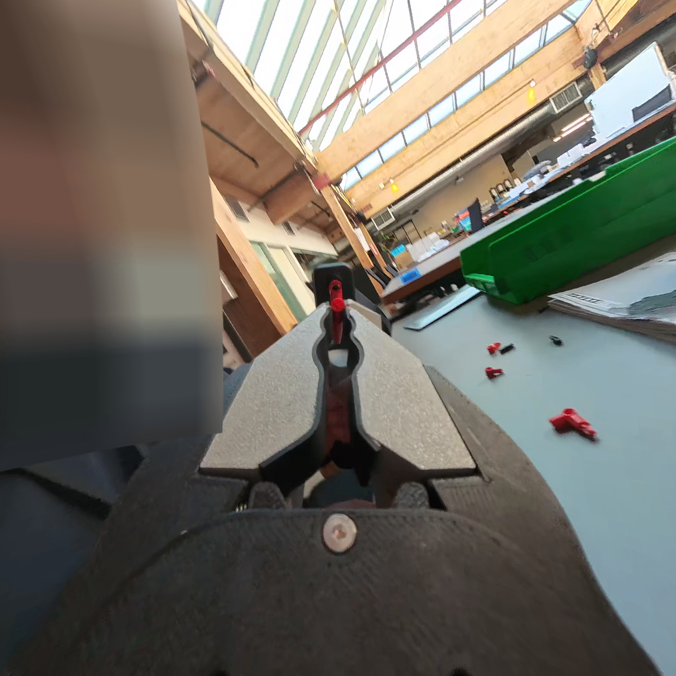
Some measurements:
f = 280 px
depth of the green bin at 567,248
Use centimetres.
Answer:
38.7 centimetres
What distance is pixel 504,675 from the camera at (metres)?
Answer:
0.036 metres
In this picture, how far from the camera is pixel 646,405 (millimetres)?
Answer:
167 millimetres
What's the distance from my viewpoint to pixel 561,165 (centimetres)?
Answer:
297.2 centimetres
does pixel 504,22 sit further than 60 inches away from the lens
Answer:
yes
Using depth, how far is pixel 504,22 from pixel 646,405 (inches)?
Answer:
246.3 inches
